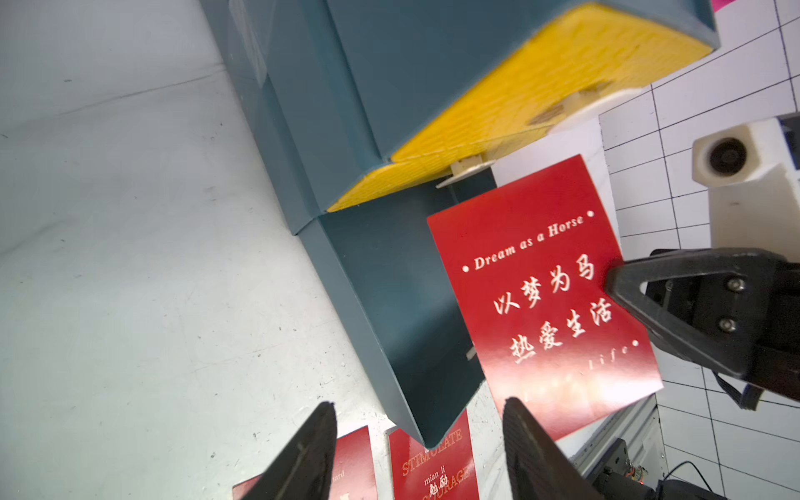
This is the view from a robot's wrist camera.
### From the image, estimate how long the red postcard seen at (x=529, y=248) really is. Give it in centimeters.
13.2 cm

### Would a 6 cm slot accommodate the red postcard seen at (x=529, y=248) widthwise?
Nope

